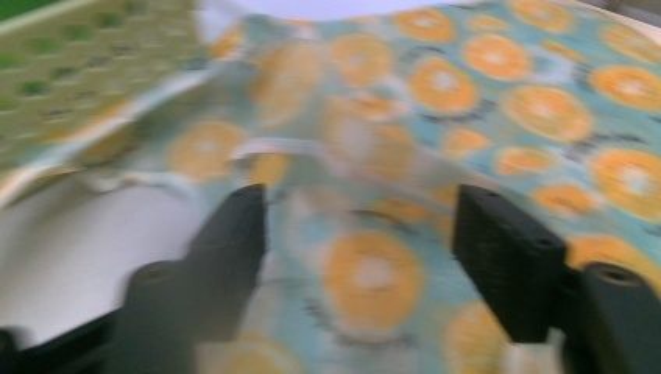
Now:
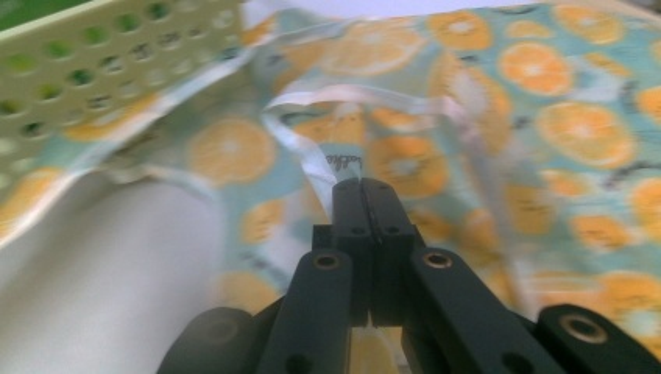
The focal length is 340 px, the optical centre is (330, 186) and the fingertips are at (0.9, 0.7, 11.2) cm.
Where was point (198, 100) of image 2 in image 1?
[172, 109]
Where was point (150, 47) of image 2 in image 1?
[107, 58]
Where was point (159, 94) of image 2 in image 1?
[121, 103]
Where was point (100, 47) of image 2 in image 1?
[51, 58]
